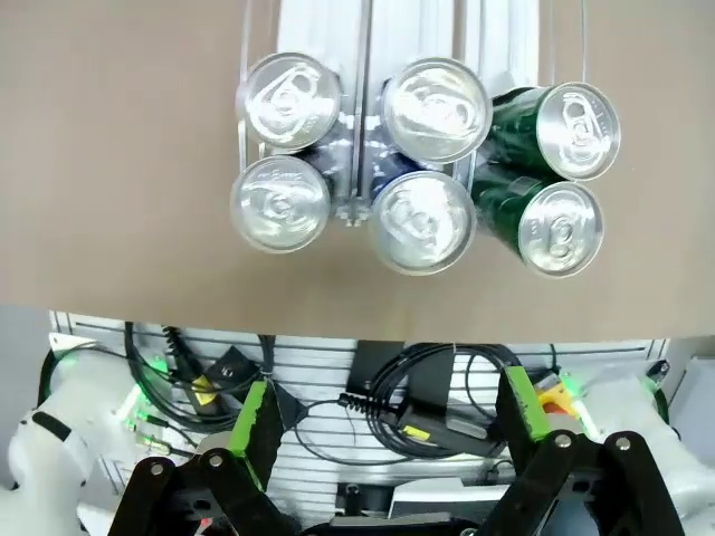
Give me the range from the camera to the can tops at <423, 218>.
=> 19.1 centimeters
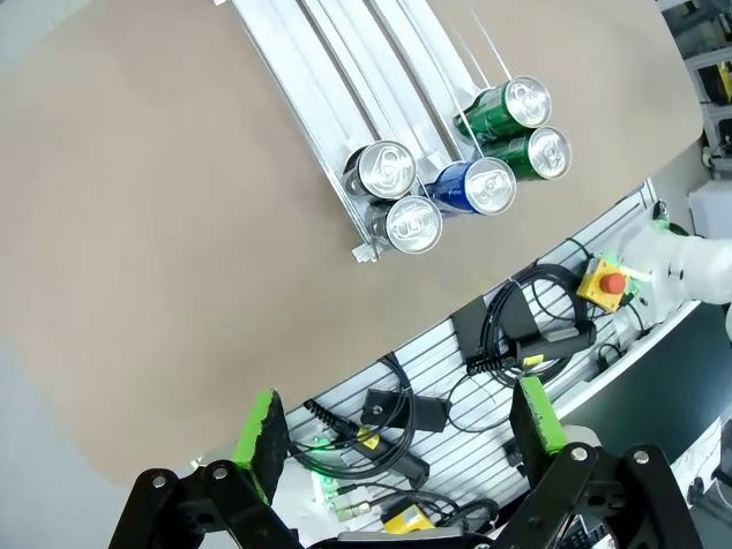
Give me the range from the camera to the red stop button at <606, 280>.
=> 62.1 centimeters
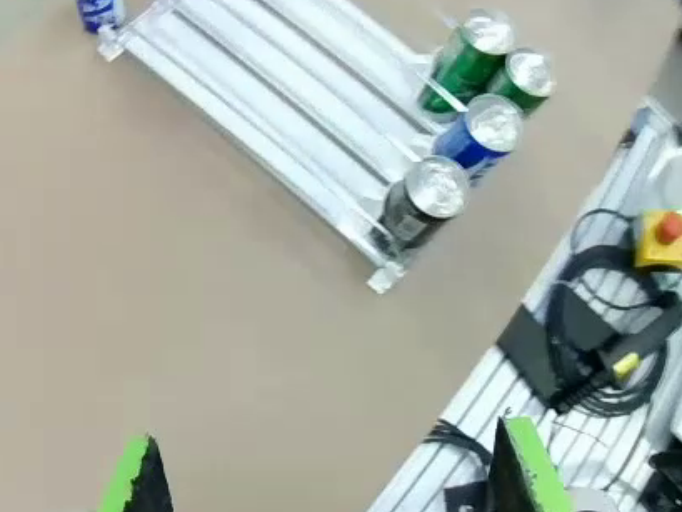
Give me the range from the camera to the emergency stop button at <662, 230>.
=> 73.6 centimeters
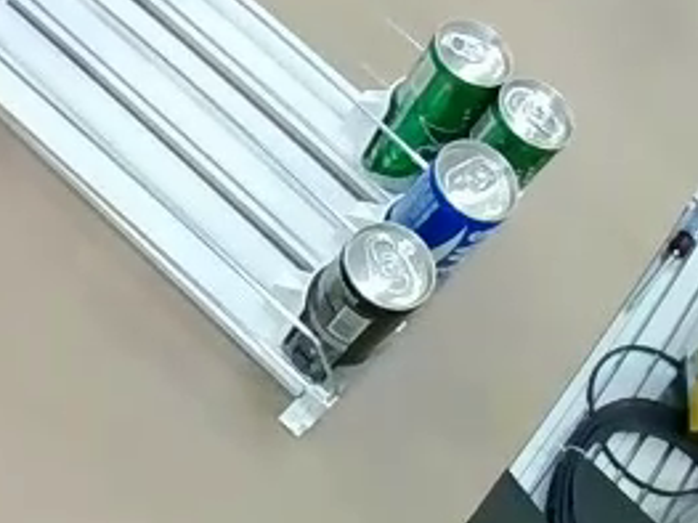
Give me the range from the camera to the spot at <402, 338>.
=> 63.8 centimeters
